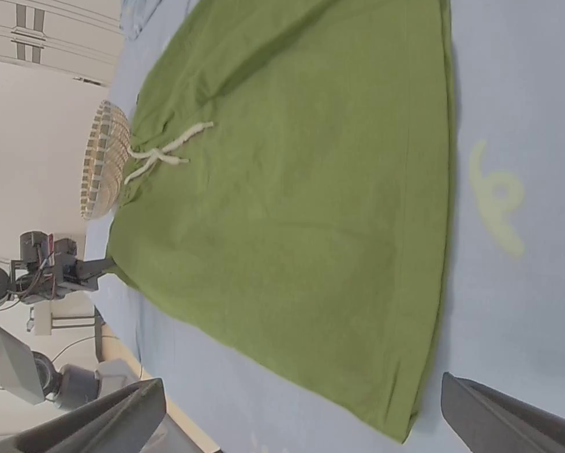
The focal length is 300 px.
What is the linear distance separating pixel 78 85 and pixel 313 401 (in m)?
3.819

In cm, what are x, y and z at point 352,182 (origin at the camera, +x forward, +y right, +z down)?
(16.8, 4.0, -2.5)

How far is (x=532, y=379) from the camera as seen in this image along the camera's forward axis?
9.1cm

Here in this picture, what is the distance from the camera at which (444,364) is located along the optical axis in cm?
12.1

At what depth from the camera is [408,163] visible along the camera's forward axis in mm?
144

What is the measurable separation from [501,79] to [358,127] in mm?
82

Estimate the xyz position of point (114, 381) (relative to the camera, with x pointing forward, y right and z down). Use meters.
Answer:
(0.437, -0.291, 0.261)

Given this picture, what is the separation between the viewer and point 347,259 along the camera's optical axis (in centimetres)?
16.3

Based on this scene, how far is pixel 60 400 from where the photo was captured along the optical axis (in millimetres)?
377

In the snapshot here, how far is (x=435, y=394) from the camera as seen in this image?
0.398 ft

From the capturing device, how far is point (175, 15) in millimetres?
546

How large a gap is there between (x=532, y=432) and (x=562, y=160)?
0.352 feet

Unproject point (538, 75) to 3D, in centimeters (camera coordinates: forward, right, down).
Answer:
(10.0, 11.5, -7.0)

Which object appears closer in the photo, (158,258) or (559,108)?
(559,108)

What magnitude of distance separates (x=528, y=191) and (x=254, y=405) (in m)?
0.237

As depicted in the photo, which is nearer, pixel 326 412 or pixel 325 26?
pixel 326 412

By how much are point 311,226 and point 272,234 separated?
3.7 cm

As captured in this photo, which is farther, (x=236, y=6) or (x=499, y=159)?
(x=236, y=6)

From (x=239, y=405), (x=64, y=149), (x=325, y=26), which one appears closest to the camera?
(x=325, y=26)

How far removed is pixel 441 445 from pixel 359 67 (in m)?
0.218

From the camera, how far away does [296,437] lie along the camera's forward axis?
0.184 meters

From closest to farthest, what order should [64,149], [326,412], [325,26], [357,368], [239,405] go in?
[357,368] → [326,412] → [325,26] → [239,405] → [64,149]

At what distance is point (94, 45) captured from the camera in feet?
5.334
